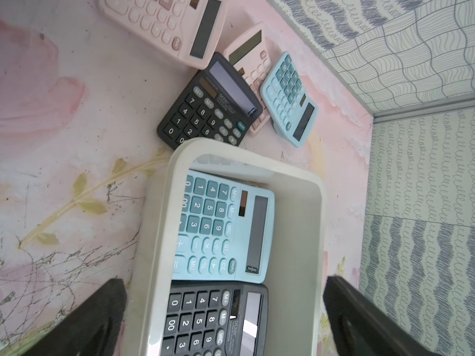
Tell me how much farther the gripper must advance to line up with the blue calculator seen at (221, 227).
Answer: 14.8 centimetres from the fingertips.
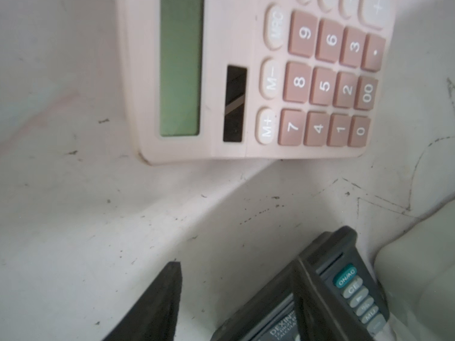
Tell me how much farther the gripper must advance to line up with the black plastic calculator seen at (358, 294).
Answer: 2.0 centimetres from the fingertips.
